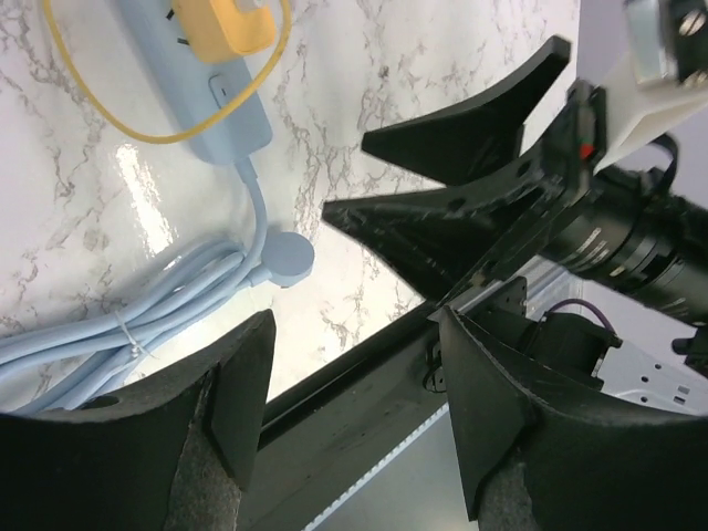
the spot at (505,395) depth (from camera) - 84 millimetres.
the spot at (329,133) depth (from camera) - 329 millimetres.
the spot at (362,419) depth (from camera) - 431 millimetres.
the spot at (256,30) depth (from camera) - 204 millimetres.
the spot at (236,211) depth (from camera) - 295 millimetres.
